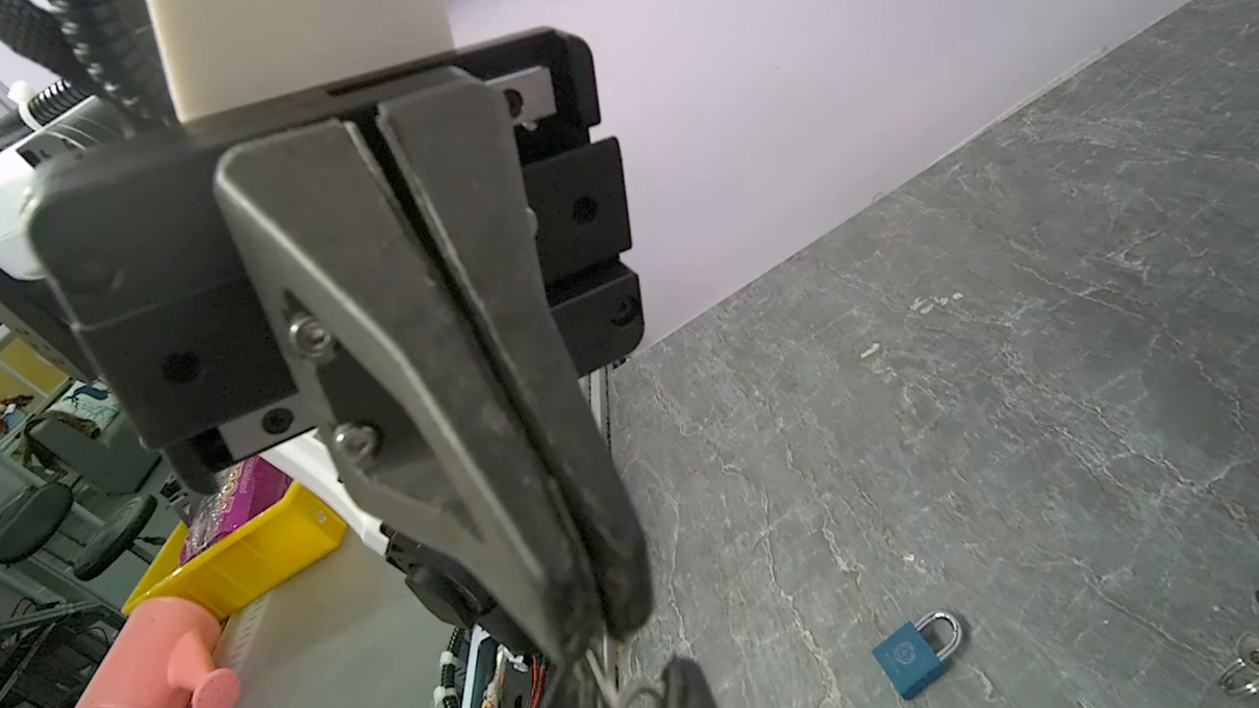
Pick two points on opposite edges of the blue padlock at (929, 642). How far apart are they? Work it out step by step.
Actual span ≈ 4.5 cm
Endpoints: (888, 677), (958, 619)
Span in pixels = √((958 − 888)² + (677 − 619)²) = 91 px
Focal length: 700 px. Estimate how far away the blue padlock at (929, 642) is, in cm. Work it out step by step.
Depth = focal length × actual span / span in pixels = 700 × 4.5 / 91 = 34.6 cm
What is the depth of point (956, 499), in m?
0.389
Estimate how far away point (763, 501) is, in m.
0.472
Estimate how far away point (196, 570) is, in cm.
77.6
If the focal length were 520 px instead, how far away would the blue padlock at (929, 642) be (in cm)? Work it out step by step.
Depth = focal length × actual span / span in pixels = 520 × 4.5 / 91 = 25.7 cm
